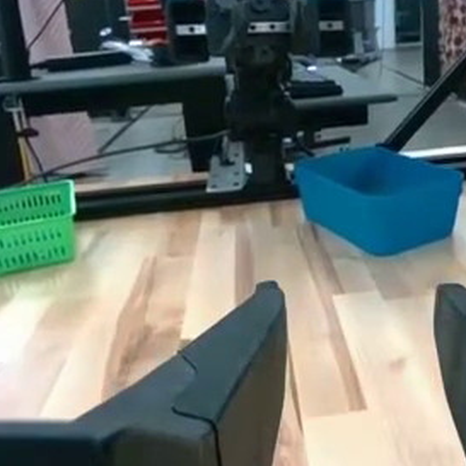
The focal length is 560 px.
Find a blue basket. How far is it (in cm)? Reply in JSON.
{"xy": [403, 198], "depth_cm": 55.3}
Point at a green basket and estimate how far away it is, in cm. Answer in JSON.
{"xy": [17, 231], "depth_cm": 57.5}
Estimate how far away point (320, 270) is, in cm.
54.8
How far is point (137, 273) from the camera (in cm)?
56.9
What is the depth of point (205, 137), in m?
1.06
